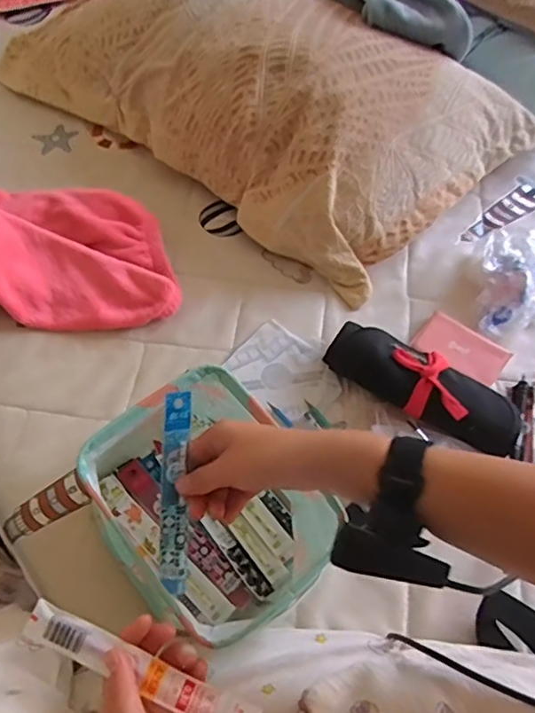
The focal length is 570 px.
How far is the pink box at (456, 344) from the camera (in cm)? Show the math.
Edge pixels: (421, 327), (501, 373)
True span ≈ 10.8 cm
Span in pixels = √((501 - 421)² + (373 - 327)²) = 92 px
Distance from the camera = focal length · true span / span in pixels = 570 · 10.8 / 92 = 66.9 cm
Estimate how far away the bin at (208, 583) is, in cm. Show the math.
Edge pixels: (135, 404), (283, 613)
True span ≈ 23.5 cm
Span in pixels = √((283 - 135)² + (613 - 404)²) = 256 px
Distance from the camera = focal length · true span / span in pixels = 570 · 23.5 / 256 = 52.3 cm
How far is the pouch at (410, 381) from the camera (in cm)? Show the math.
Edge pixels: (333, 338), (519, 436)
True span ≈ 23.1 cm
Span in pixels = √((519 - 333)² + (436 - 338)²) = 210 px
Distance from the camera = focal length · true span / span in pixels = 570 · 23.1 / 210 = 62.7 cm
